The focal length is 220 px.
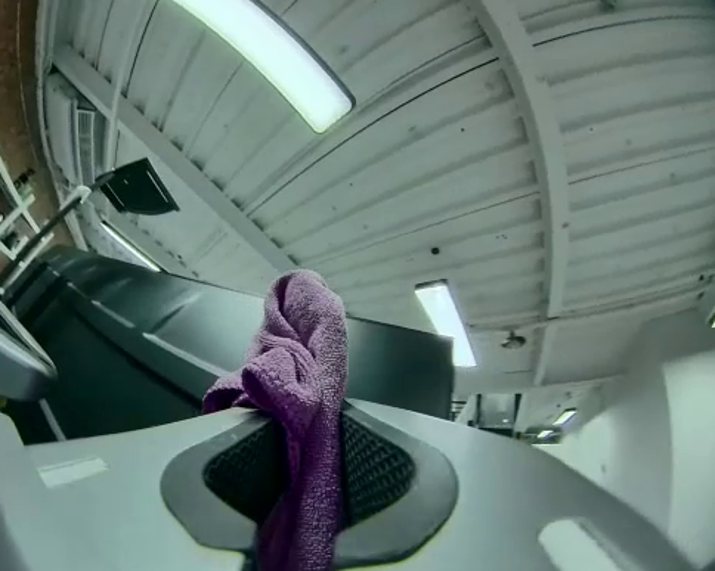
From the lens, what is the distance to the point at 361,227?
62.55 inches

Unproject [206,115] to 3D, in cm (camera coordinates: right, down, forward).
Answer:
(-94.0, -113.8, 103.0)

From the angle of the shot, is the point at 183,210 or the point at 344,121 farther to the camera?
the point at 183,210

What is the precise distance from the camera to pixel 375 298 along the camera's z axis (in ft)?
7.275

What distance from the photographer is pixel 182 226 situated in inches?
78.01

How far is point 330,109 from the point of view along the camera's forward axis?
69.1cm

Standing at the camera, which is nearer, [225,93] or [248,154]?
[225,93]

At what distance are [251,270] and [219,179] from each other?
116.4 cm

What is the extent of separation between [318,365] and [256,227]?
76.33 inches

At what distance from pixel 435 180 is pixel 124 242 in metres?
3.349

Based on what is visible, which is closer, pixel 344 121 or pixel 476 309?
pixel 344 121

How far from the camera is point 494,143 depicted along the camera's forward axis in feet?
3.174

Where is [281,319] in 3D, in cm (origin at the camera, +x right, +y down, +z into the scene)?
(-4.1, 1.9, 11.6)

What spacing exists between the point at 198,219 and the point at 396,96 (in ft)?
6.758

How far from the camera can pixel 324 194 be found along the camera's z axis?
4.649 ft

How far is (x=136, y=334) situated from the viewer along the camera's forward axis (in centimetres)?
17.1

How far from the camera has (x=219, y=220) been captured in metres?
1.519
